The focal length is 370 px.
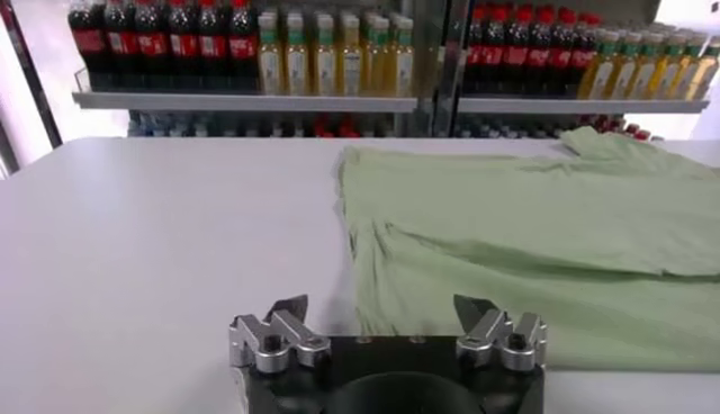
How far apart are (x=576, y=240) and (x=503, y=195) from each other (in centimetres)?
9.4

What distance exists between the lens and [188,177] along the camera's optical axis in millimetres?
416

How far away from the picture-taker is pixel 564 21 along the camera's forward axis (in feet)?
3.440

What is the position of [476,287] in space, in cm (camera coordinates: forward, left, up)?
(28.7, -9.0, -5.8)

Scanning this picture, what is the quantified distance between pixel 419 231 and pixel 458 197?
0.088 meters

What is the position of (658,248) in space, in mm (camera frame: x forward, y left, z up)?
(343, -279, -33)

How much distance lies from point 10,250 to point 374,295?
29.1 centimetres

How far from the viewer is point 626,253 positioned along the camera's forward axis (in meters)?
0.332

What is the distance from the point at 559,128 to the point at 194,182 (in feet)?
4.421

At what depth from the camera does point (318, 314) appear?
0.255 m

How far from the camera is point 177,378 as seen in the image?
0.685 ft

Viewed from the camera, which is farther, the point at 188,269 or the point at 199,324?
the point at 188,269

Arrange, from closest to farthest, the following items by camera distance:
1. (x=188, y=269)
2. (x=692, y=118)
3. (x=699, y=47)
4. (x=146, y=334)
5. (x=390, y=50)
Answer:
(x=146, y=334)
(x=188, y=269)
(x=390, y=50)
(x=699, y=47)
(x=692, y=118)

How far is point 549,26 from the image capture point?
103.6 cm

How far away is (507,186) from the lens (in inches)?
17.17

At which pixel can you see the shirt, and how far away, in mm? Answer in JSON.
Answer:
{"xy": [529, 242], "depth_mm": 340}

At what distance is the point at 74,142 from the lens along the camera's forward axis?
1.573 feet

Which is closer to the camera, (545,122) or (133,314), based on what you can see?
(133,314)
